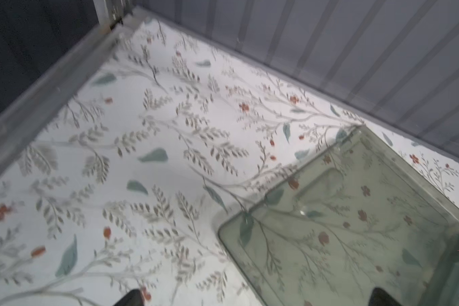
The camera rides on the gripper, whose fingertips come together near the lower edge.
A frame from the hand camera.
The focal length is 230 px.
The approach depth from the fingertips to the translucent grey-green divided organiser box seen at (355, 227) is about 176 millimetres.
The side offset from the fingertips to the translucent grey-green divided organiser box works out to 135 millimetres to the right.
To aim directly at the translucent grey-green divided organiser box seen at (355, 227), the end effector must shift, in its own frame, down.
